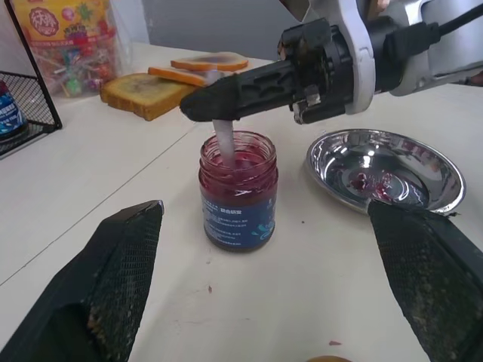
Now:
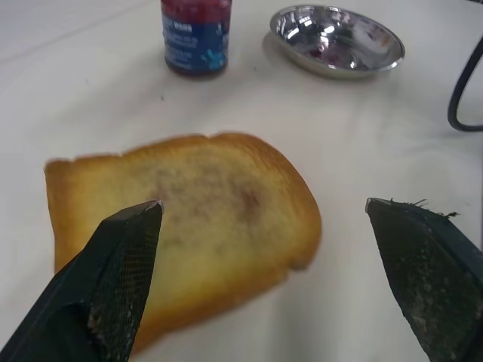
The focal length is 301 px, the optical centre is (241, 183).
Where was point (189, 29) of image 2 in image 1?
[238, 213]
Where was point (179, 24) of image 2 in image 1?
[226, 210]
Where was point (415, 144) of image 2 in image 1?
out of view
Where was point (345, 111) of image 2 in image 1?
hidden
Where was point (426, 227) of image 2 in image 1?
on the gripper
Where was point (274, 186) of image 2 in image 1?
out of view
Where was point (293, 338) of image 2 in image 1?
out of view
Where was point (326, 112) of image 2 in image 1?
hidden
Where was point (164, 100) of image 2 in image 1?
[217, 296]
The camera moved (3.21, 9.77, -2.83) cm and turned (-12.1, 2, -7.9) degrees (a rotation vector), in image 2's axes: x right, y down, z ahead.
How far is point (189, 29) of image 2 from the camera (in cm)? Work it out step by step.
Match in image 1: (238, 213)
Lens distortion: small
Corrected for the turn = (238, 213) rotated by (12.1, -2, 7.9) degrees = (228, 148)
Disparity in y = 148 - 29 = 119 px
Pixels from centre = 148 - 183 = -35 px
Depth = (focal length * move down - pixels from centre * move ahead) / disparity = (301 * 9.77 - (-35) * (-2.83)) / 119 = (2940.77 - 99.05) / 119 = 2841.72 / 119 = 23.9 cm
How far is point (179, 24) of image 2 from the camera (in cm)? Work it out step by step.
Match in image 1: (226, 210)
Lens distortion: small
Corrected for the turn = (226, 210) rotated by (12.1, -2, 7.9) degrees = (216, 143)
Disparity in y = 143 - 24 = 119 px
Pixels from centre = 143 - 183 = -40 px
Depth = (focal length * move down - pixels from centre * move ahead) / disparity = (301 * 9.77 - (-40) * (-2.83)) / 119 = (2940.77 - 113.2) / 119 = 2827.57 / 119 = 23.8 cm
